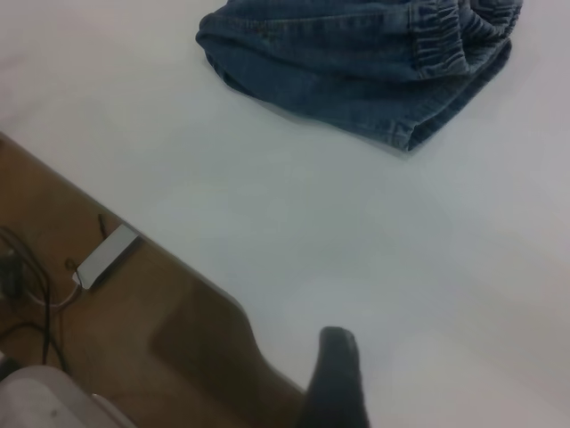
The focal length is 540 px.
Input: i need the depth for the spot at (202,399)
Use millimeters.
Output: 1256 millimeters
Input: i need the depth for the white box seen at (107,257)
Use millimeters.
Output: 1420 millimeters
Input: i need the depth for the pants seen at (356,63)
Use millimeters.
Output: 511 millimeters
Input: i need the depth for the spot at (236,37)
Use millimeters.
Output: 537 millimeters
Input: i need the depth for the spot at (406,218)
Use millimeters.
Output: 470 millimeters
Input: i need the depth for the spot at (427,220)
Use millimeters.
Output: 468 millimeters
